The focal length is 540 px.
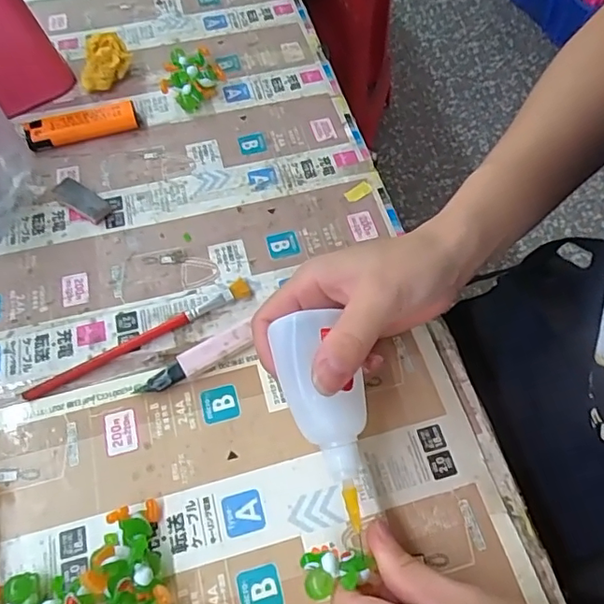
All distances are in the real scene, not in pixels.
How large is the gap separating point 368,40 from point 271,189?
0.925 m

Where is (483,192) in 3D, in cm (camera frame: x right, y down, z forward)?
(9.6, -5.8, 28.7)

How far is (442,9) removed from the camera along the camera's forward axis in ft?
5.551

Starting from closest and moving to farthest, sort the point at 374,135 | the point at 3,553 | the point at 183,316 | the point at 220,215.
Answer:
the point at 3,553 < the point at 183,316 < the point at 220,215 < the point at 374,135

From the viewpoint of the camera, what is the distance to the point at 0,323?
1.081 ft

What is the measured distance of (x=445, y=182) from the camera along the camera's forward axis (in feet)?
4.397

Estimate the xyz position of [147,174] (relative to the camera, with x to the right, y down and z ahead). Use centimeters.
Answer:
(-11.2, -9.2, 39.1)

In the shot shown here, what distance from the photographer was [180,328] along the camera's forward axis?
12.87 inches

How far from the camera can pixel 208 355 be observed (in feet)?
1.012

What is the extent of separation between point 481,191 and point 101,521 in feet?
0.852

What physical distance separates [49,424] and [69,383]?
2.5 centimetres

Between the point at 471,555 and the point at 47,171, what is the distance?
0.366 m

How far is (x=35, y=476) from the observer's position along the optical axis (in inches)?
11.19

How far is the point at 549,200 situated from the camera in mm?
316

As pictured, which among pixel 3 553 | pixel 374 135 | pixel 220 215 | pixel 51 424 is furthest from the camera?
pixel 374 135

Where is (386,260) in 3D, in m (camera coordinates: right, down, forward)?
(0.041, -0.020, 0.263)

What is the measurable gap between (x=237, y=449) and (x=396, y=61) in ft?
4.986

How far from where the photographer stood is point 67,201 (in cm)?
36.9

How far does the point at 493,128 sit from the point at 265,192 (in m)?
1.241

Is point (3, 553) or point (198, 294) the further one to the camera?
point (198, 294)

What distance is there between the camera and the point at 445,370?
1.022 feet

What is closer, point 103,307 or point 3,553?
point 3,553

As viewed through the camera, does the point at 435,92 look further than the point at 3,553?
Yes
